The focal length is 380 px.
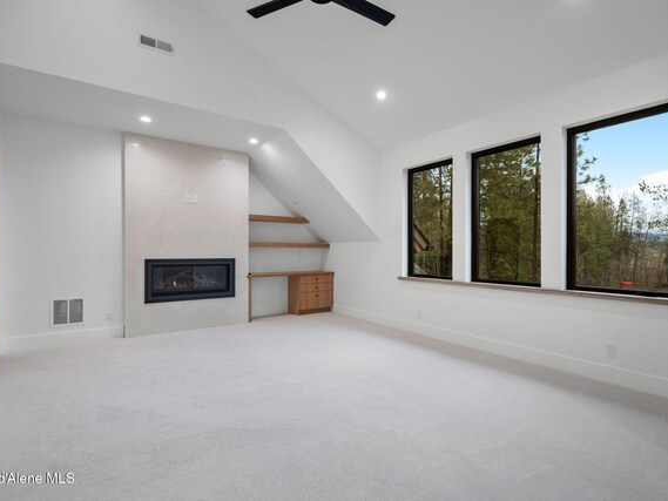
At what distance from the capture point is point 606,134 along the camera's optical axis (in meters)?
3.69

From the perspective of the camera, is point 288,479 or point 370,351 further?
point 370,351

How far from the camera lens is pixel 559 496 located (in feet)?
6.07

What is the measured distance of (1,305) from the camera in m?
4.46

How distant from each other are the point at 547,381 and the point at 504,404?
31.3 inches

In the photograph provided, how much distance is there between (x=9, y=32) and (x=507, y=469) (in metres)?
5.10

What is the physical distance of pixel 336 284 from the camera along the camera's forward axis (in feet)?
23.5

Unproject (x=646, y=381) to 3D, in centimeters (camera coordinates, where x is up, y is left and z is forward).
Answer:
(-110, -260, 323)

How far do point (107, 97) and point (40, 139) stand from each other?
1.41 meters

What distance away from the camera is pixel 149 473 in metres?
2.00

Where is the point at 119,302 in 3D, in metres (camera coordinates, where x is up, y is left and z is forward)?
(-0.71, 2.94, 5.20)

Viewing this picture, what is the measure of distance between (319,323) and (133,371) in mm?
2971

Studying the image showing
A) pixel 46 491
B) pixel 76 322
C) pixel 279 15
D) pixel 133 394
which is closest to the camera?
pixel 46 491

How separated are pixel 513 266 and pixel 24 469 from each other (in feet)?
14.9

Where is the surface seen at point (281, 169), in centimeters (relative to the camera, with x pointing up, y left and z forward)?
(127, 83, 600)

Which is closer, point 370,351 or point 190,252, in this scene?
point 370,351

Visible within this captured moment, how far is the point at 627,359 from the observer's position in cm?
334

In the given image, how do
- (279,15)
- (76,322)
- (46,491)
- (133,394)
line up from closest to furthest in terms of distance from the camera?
(46,491) → (133,394) → (279,15) → (76,322)

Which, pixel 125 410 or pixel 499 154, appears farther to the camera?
pixel 499 154

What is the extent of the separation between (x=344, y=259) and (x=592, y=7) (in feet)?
15.7

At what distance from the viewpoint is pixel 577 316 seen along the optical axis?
3.68m

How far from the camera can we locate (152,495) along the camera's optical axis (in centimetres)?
181

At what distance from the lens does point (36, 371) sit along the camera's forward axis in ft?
12.0
